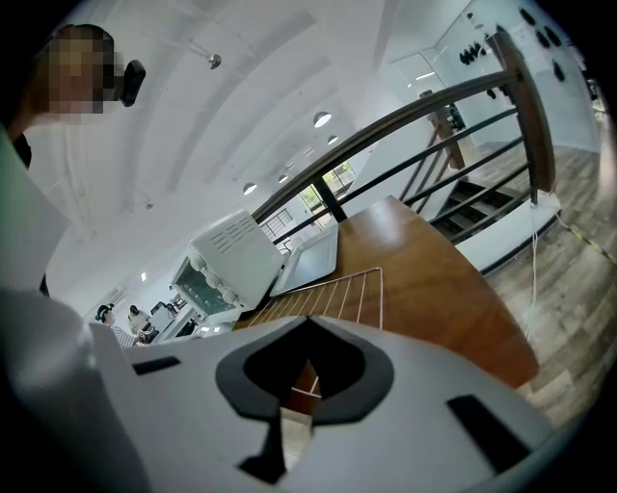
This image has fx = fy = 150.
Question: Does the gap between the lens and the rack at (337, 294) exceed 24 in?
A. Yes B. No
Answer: B.

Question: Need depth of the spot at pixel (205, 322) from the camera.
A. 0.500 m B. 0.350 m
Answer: A.

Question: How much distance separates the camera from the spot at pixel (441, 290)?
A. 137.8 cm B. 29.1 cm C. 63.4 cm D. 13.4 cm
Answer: D.

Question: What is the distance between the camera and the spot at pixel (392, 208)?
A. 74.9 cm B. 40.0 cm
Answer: B.

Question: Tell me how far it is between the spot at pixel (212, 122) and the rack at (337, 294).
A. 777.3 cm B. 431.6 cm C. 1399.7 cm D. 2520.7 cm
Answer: B.

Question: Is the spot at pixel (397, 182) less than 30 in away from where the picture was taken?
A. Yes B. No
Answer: B.

